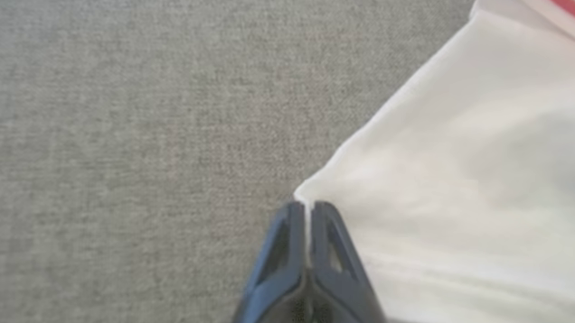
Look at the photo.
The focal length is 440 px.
- what's the real distance the surface at (220, 128) to the surface at (135, 297)
- ~4.4 cm
- Need depth of the surface at (18, 43) from the camera.
- ~11.8 cm
- Quick one: depth of the surface at (135, 297)?
- ~8.8 cm
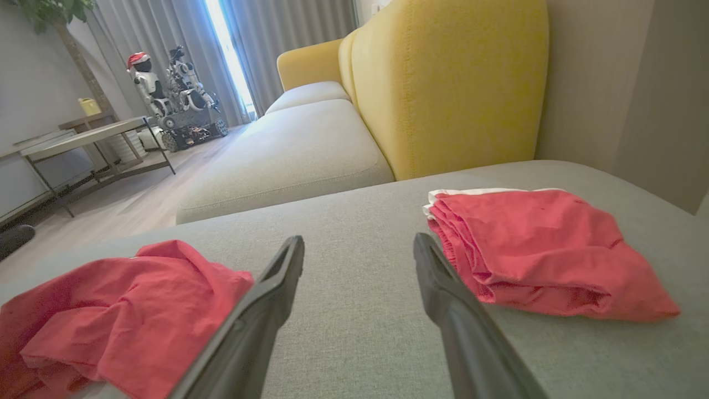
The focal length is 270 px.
- what's the real distance the surface at (608, 103) to the surface at (257, 103)
- ~378.0 cm
- Need depth of the surface at (610, 90) from the camera.
- ~42.4 cm
- Quick one: depth of the surface at (69, 170)?
- ~209.5 cm
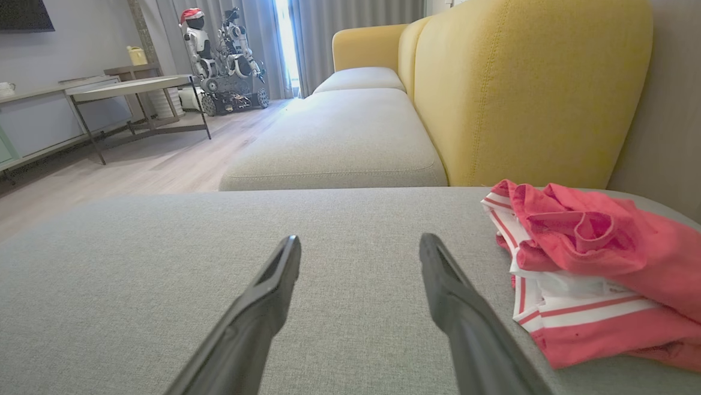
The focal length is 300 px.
- what's the real distance the surface at (305, 199) to the surface at (201, 74)
- ~361.8 cm
- Need depth of the surface at (514, 3) from the camera.
- ~49.9 cm
- Quick one: depth of the surface at (606, 238)?
- ~17.9 cm
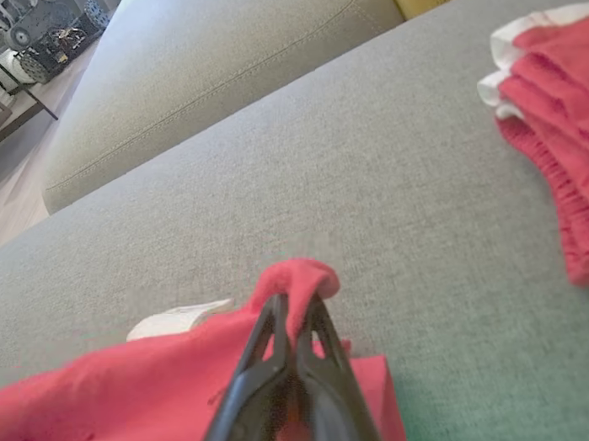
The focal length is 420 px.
- what's the real distance the surface at (29, 284) to the surface at (515, 127)
- ~34.6 cm
- Need depth of the surface at (29, 284) from the camera.
- ~32.2 cm
- Quick one: depth of the surface at (515, 127)?
- ~16.5 cm
